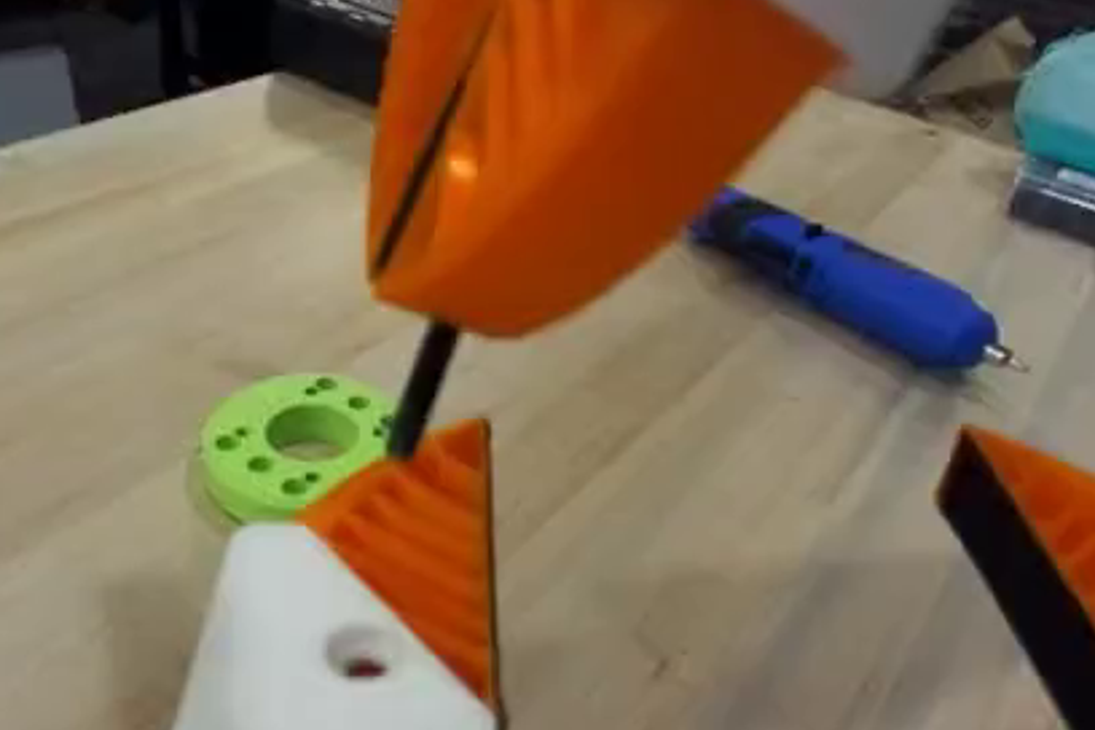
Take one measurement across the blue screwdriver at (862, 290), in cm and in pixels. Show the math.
Actual span ≈ 4.1 cm
Endpoints: (846, 323), (880, 256)
Apparent span = √((880 - 846)² + (323 - 256)²) = 75 px
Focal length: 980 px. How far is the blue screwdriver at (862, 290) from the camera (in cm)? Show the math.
Depth = focal length · actual span / apparent span = 980 · 4.1 / 75 = 53.6 cm
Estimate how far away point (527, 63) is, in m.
0.098
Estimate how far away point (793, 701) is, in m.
0.354
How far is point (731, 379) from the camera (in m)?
0.514
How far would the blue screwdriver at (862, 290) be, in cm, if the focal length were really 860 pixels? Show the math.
Depth = focal length · actual span / apparent span = 860 · 4.1 / 75 = 47.0 cm
